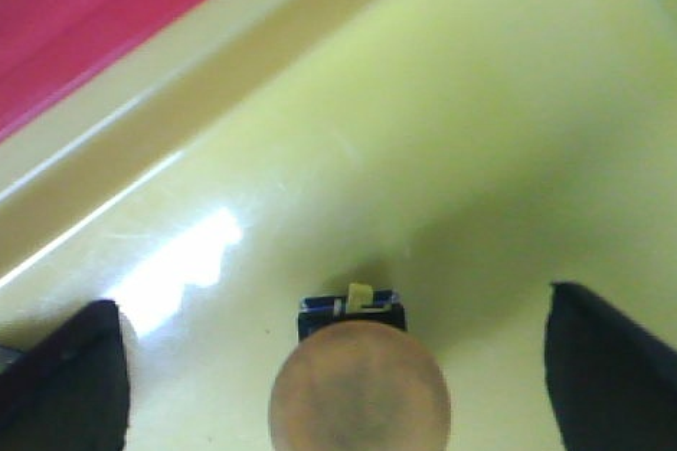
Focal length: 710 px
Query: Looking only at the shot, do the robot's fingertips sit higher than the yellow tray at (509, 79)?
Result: No.
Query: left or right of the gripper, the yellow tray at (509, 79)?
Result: right
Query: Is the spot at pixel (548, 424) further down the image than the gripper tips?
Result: Yes.
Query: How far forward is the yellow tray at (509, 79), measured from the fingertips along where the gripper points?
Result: About 123 millimeters along the axis.
